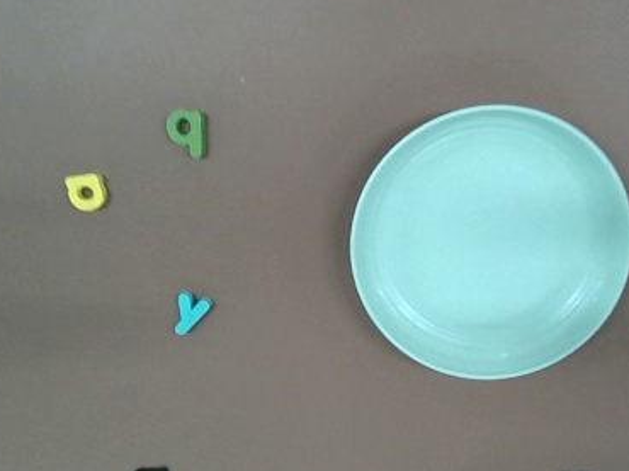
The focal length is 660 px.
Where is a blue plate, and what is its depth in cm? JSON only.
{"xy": [490, 240], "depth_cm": 48.2}
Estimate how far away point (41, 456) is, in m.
0.530
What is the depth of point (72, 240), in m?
0.482
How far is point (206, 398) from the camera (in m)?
0.518
